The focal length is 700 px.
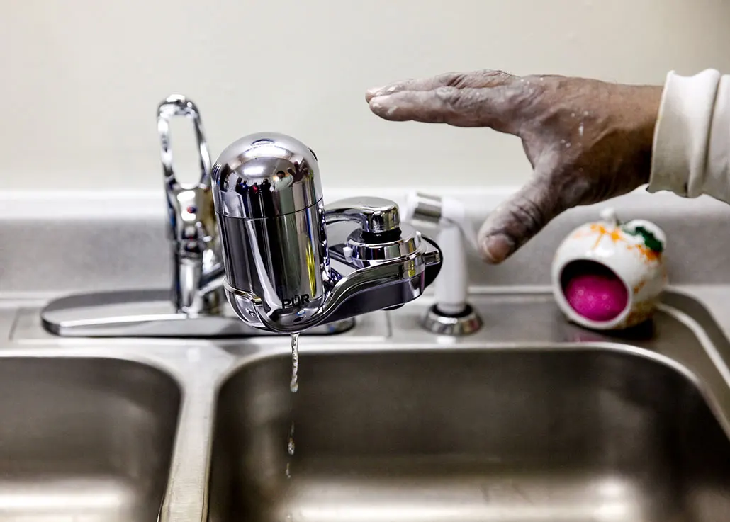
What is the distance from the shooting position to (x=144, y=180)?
2.67ft

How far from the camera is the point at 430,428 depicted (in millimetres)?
737

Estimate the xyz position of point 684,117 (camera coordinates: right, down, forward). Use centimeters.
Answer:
(22, -10, 49)

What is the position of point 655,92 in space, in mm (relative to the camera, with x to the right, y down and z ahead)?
(212, -123, 509)

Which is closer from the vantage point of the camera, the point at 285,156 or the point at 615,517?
the point at 285,156

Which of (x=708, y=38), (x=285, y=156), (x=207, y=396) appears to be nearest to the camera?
(x=285, y=156)

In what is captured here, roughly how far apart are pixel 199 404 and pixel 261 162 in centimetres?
28

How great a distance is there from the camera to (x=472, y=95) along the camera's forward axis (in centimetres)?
50

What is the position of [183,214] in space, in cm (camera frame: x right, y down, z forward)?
(-18, -5, 68)

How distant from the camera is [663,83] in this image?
78 centimetres

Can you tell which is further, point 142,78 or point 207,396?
point 142,78

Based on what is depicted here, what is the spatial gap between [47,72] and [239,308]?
0.44 metres

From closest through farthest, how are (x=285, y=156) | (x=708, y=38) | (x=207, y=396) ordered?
1. (x=285, y=156)
2. (x=207, y=396)
3. (x=708, y=38)

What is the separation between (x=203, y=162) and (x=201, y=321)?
0.17 meters

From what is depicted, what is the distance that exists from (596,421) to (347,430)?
26cm

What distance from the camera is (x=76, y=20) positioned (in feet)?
2.45

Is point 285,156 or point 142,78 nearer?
point 285,156

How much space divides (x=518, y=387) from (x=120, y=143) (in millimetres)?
515

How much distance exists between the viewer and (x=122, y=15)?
74 centimetres

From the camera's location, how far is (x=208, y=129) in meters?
0.79

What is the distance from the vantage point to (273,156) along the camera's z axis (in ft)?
1.50

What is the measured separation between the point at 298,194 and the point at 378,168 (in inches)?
14.2

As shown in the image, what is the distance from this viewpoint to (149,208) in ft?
2.60
